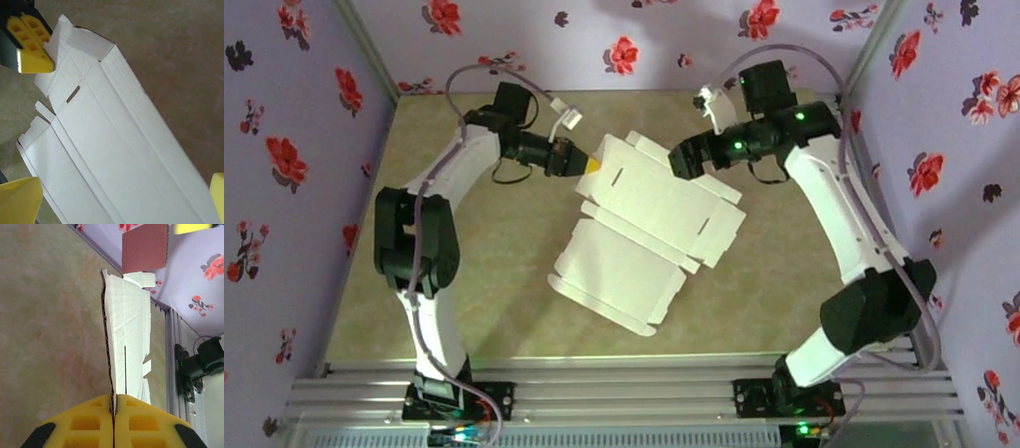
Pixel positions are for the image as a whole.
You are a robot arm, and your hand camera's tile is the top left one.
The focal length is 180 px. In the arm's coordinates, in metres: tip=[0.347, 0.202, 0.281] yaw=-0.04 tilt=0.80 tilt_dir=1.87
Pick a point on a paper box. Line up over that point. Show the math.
Paper box: at (112, 154)
Spot straight below the gripper: (155, 176)
Gap right in the picture ≈ -0.045 m
Gap up in the picture ≈ 0.023 m
Picture right, in the arm's axes = (cos(yaw), sin(yaw)) = (cos(-0.04), sin(-0.04)) = (0.999, -0.040)
Picture up, in the arm's axes = (-sin(yaw), cos(yaw)) = (0.040, 0.999)
Move = gap right × picture right + gap up × picture up = -0.045 × (0.999, -0.040) + 0.023 × (0.040, 0.999) = (-0.044, 0.025) m
Goal = tip + move = (0.347, 0.202) + (-0.044, 0.025) = (0.303, 0.227) m
Distance to move = √((-0.044)² + 0.025²) = 0.051 m
Lined up before moving (within 0.02 m)? 0.051 ≥ 0.02, so no
